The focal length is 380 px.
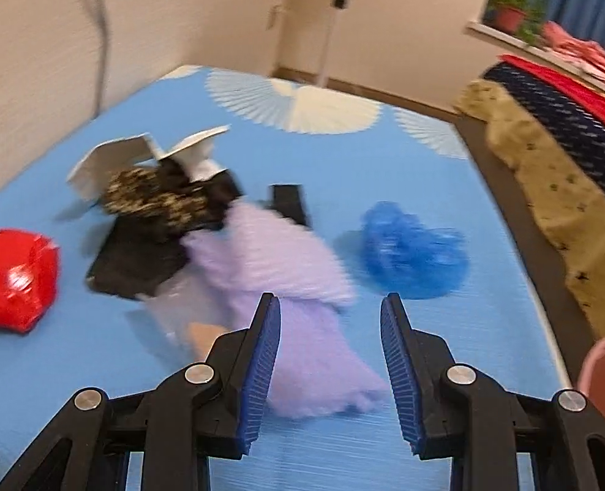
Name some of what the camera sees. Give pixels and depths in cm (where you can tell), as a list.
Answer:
- blue crumpled bag (411,253): 26.2 cm
- purple foam net (292,299)
- red crumpled wrapper (4,280)
- blue-covered table (26,422)

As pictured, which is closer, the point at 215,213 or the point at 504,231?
the point at 215,213

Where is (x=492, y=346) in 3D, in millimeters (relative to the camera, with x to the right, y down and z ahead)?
(133, 75, 239)

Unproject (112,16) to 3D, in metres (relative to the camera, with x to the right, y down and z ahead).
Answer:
(-0.213, -0.239, 0.315)

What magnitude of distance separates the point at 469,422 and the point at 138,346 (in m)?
0.188

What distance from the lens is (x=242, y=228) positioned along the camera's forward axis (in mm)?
206

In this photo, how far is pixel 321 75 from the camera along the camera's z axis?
1279mm

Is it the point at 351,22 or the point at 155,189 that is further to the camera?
the point at 351,22

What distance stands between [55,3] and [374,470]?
409mm

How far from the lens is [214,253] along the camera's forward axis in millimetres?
215

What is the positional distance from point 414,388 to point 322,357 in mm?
113

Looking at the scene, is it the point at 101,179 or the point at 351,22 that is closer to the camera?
the point at 101,179

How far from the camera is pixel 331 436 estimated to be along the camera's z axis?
0.180 meters

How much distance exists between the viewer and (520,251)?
67.1cm

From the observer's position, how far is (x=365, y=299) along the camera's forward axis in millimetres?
261

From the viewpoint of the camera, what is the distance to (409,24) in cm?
127.5

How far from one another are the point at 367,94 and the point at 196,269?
4.684 feet

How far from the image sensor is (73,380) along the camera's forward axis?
171mm
